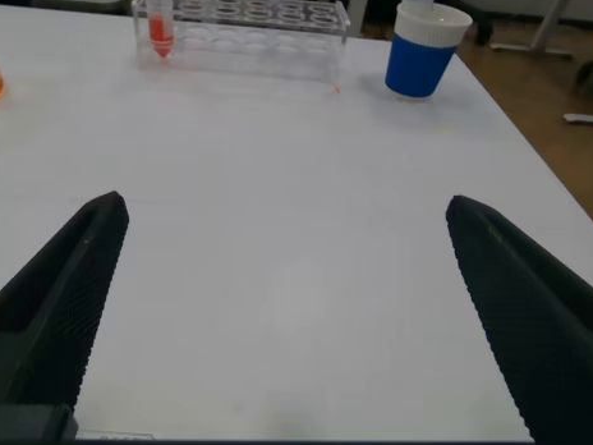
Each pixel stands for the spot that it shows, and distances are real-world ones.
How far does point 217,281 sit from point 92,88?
0.981ft

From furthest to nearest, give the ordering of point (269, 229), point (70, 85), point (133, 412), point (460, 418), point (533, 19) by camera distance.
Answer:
point (533, 19), point (70, 85), point (269, 229), point (460, 418), point (133, 412)

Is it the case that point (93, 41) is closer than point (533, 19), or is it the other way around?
point (93, 41)

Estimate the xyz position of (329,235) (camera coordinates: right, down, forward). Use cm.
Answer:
(2.4, 1.0, 32.2)

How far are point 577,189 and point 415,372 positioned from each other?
72.84 inches

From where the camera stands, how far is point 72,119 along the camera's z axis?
0.387 m

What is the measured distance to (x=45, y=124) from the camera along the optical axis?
37.6 cm

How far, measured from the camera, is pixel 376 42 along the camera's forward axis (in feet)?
2.072

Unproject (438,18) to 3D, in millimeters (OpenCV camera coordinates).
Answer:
(155, -224, 471)

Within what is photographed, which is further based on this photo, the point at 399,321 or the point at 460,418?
the point at 399,321

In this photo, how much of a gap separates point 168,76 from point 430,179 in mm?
316

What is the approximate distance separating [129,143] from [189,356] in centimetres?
22.4

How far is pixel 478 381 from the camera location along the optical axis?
0.253 meters

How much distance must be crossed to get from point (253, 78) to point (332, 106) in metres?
0.105

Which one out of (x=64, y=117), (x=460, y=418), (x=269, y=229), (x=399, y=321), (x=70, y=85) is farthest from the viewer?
(x=70, y=85)

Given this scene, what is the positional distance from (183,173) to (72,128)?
0.128 metres

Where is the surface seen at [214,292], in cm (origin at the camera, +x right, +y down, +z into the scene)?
(-5.5, 4.6, 26.9)

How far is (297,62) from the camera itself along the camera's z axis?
50.0 cm

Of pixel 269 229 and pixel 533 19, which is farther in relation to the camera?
pixel 533 19

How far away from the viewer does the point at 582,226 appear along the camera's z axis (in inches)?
14.58

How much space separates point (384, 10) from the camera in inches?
117.52

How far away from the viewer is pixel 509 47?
2.866 meters

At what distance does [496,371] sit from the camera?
0.853 ft
